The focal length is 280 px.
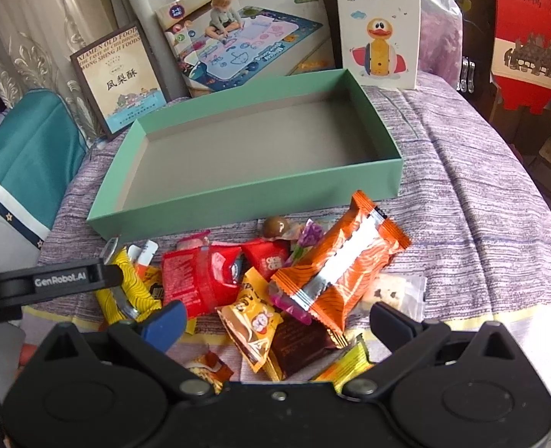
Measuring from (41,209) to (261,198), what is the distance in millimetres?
468

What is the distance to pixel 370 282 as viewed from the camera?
0.220 meters

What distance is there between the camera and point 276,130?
0.415 m

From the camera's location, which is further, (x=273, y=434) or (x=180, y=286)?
(x=180, y=286)

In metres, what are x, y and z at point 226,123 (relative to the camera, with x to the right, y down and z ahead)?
(-0.083, -0.171, 0.458)

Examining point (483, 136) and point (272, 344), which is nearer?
point (272, 344)

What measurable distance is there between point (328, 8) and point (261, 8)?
12.2cm

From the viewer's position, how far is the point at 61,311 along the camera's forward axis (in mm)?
298

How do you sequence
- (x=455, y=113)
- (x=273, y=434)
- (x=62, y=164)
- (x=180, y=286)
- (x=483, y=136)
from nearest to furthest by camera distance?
(x=273, y=434) → (x=180, y=286) → (x=483, y=136) → (x=455, y=113) → (x=62, y=164)

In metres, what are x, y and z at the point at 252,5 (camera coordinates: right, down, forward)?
(-0.042, -0.395, 0.403)

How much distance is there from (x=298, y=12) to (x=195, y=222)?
1.366 feet

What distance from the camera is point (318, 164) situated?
0.353 meters

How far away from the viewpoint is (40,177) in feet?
1.390

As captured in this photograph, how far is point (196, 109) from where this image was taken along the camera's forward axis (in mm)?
448

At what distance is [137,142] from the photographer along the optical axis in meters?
0.447

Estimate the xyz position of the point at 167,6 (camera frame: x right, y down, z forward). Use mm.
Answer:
(-201, -408, 386)

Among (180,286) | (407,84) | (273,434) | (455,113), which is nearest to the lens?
(273,434)

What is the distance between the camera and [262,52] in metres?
0.482

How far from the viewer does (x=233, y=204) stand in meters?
0.300

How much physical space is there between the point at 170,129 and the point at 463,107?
0.546 m

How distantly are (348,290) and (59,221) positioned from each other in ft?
1.645

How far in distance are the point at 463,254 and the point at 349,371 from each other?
0.558ft

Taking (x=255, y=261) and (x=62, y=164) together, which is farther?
(x=62, y=164)
